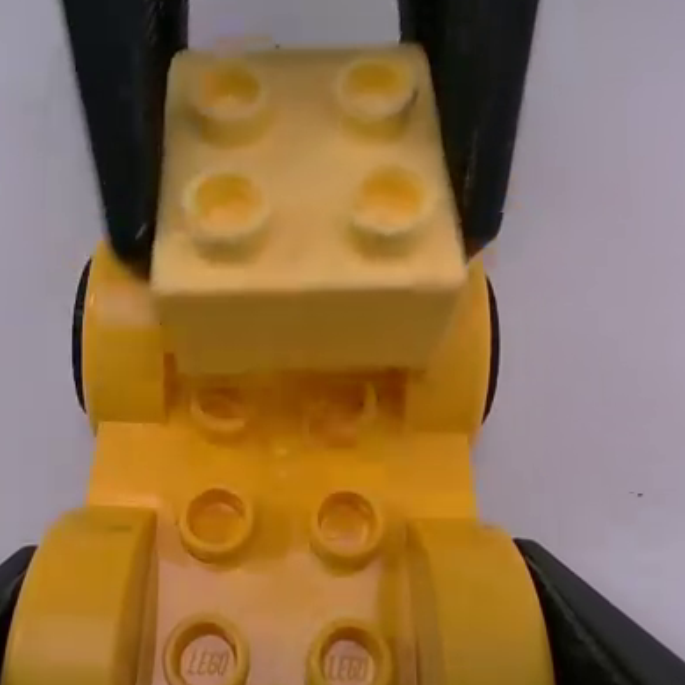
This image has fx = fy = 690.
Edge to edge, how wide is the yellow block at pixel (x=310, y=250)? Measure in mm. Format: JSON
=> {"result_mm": 33}
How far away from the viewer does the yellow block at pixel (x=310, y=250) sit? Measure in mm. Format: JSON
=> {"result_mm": 75}
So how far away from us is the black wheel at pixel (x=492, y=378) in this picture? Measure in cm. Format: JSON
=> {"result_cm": 10.8}
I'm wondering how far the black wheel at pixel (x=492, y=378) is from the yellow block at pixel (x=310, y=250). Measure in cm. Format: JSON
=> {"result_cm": 4.8}
